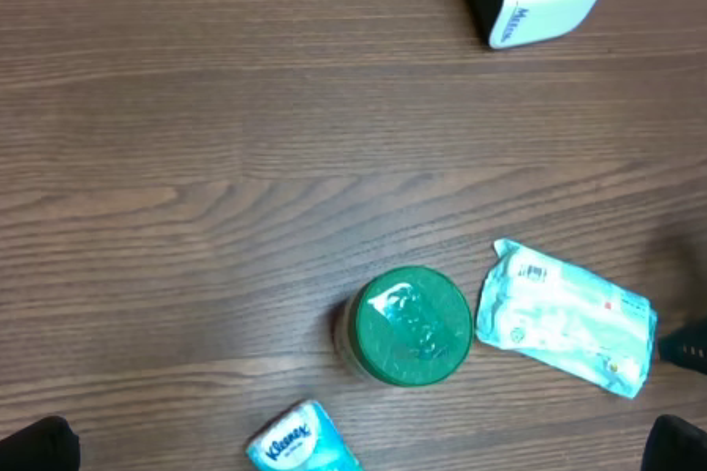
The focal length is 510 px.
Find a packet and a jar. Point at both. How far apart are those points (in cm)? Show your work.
Packet: at (303, 459), depth ≈ 30.1 cm
Jar: at (403, 325), depth ≈ 27.1 cm
Difference across the image ≈ 10.0 cm
Depth difference = 30.1 - 27.1 = 3.0 cm
Total distance = √(difference across the image² + depth difference²) = √(10.0² + 3.0²) = 10.4 cm
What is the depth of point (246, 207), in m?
0.360
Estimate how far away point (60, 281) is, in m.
0.332
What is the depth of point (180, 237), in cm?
34.9
